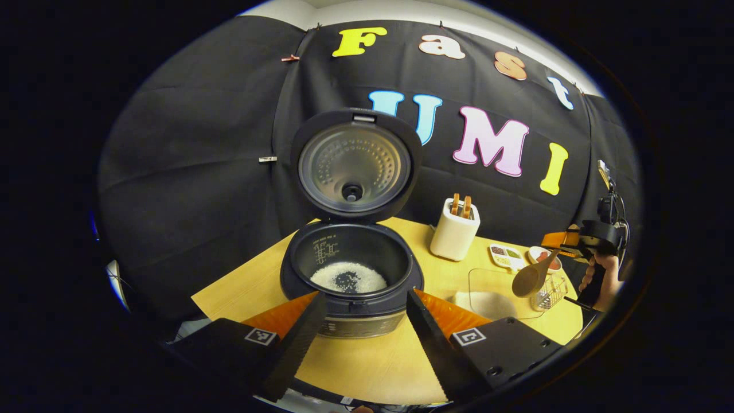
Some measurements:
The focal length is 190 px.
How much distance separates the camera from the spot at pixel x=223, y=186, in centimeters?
64.9
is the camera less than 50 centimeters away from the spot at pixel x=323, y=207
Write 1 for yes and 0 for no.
1
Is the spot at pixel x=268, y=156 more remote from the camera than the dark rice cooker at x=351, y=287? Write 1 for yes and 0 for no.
1
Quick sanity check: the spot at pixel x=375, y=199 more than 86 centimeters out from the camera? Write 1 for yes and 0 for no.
0
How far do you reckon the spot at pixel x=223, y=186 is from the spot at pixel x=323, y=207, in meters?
0.645
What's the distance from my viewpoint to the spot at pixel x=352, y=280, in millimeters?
366
